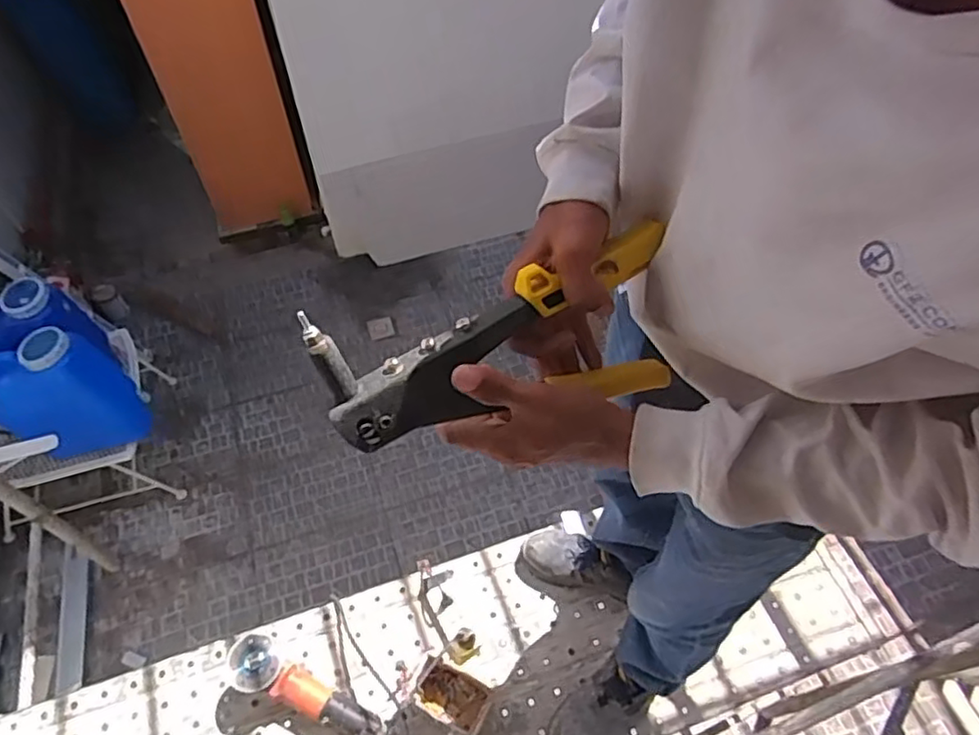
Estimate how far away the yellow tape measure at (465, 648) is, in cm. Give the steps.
Edge pixels: (448, 654), (476, 635)
Actual size: about 6.3 cm
Apparent size = sqrt((476 - 448)^2 + (654 - 635)^2) = 34 px
Focal length: about 650 px
Distance = focal length * actual size / apparent size = 650 * 6.3 / 34 = 120.4 cm
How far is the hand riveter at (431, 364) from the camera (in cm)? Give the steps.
Edge pixels: (300, 329), (665, 234)
Actual size: about 24.9 cm
Apparent size = sqrt((665 - 300)^2 + (329 - 234)^2) = 377 px
Distance = focal length * actual size / apparent size = 650 * 24.9 / 377 = 42.9 cm
